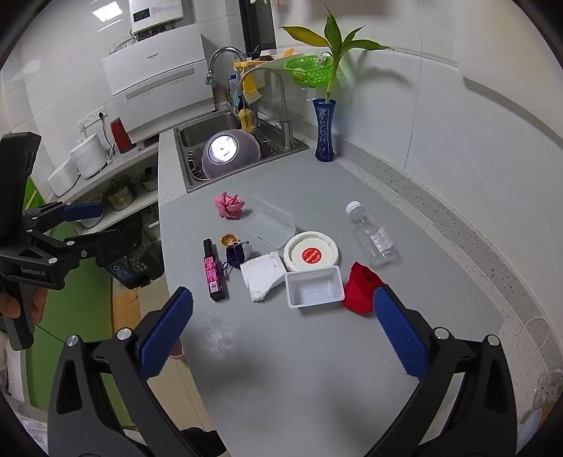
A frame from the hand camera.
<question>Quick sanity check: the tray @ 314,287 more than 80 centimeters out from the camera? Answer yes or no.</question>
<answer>no</answer>
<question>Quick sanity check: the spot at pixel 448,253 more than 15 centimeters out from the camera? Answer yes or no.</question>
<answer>yes</answer>
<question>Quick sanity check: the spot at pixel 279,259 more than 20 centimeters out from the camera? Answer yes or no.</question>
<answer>yes</answer>
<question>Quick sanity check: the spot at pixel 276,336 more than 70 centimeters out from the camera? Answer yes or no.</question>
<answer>no</answer>
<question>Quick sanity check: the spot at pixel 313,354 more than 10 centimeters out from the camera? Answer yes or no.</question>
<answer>yes</answer>
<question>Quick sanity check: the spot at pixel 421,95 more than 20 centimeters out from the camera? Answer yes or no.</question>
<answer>yes</answer>
